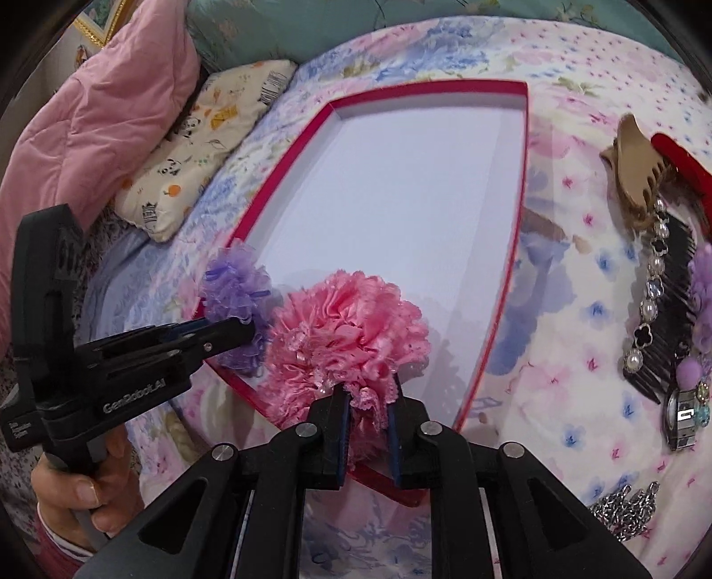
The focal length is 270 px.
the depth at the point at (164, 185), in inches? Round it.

Its depth is about 14 in.

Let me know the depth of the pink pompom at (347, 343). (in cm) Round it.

Maybe 11 cm.

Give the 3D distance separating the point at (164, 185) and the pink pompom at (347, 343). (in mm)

roughly 458 mm

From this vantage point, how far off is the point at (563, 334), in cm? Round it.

It's roughly 11 cm from the lens.

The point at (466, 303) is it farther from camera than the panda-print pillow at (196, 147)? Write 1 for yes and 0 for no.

0

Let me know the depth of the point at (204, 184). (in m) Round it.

Around 0.38 m.

